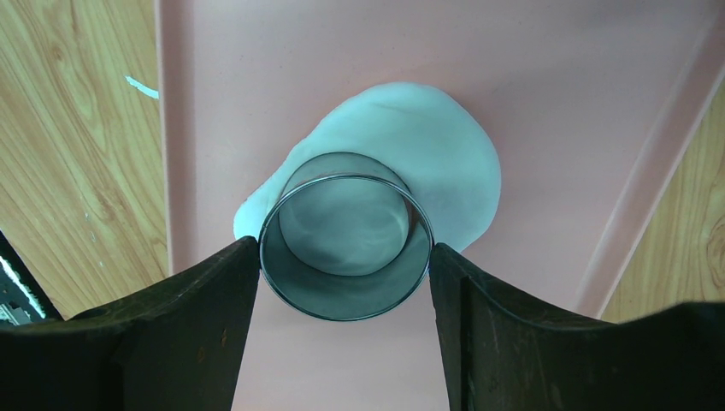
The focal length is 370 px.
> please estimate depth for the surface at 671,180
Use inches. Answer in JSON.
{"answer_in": 6.9}
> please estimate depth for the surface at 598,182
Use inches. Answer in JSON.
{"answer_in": 6.9}
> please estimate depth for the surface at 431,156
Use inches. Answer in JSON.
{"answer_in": 6.2}
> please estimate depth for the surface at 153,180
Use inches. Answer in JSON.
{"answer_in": 6.9}
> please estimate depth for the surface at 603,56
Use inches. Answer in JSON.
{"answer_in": 6.0}
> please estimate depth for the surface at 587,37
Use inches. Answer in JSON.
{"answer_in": 5.9}
